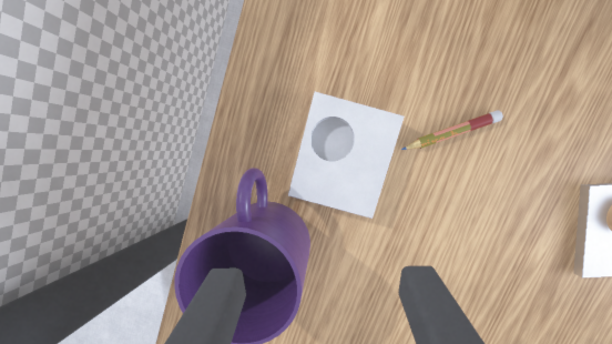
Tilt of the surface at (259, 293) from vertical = 0 degrees
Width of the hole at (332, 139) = 0.039 m
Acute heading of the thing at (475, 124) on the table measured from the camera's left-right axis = 20 degrees
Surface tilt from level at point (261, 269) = 0 degrees
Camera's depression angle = 84 degrees
